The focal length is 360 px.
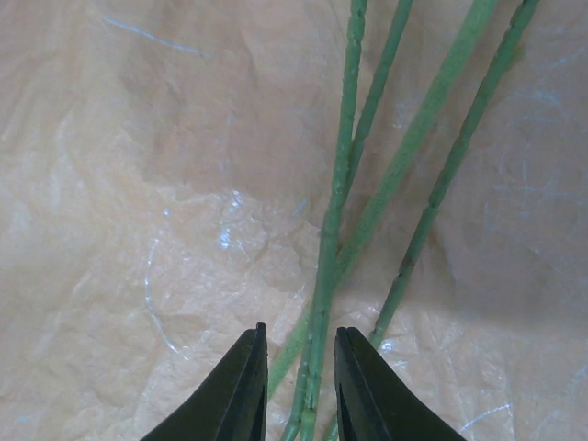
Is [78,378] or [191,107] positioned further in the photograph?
[78,378]

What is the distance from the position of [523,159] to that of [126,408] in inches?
7.52

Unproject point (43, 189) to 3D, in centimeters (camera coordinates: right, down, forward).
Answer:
(-11.3, -1.5, 16.2)

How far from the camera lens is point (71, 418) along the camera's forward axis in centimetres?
16.6

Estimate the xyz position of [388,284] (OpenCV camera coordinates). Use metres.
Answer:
(0.036, 0.023, 0.133)

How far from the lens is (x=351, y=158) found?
136 millimetres

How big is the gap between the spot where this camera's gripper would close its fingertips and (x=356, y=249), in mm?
51

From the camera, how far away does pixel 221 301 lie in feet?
0.49

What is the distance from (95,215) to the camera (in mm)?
158

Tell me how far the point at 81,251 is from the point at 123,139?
60 millimetres

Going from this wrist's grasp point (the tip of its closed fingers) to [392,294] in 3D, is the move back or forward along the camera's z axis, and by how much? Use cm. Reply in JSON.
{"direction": "forward", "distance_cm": 3.8}

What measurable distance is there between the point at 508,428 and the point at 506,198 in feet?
0.26

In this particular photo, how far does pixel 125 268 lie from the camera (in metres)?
0.16

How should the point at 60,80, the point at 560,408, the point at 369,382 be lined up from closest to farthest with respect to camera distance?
the point at 369,382 → the point at 560,408 → the point at 60,80

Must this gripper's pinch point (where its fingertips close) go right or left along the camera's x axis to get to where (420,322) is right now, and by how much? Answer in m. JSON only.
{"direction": "right", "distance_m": 0.045}

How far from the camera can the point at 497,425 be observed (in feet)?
0.41

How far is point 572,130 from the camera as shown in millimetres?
121

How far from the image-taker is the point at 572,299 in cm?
12.0

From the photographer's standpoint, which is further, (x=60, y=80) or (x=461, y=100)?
(x=60, y=80)

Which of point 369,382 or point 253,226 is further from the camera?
point 253,226

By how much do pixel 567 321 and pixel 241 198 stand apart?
0.12 meters

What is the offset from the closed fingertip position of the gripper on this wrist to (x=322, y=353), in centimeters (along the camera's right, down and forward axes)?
(1.0, 1.7, 4.3)

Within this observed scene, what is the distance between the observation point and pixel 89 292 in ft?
0.54

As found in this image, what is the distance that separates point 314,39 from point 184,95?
5.7cm

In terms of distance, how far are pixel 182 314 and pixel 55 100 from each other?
10.7 cm

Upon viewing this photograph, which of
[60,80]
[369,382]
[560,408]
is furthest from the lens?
[60,80]

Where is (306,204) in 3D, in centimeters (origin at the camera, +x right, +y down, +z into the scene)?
(0.6, -0.7, 13.8)
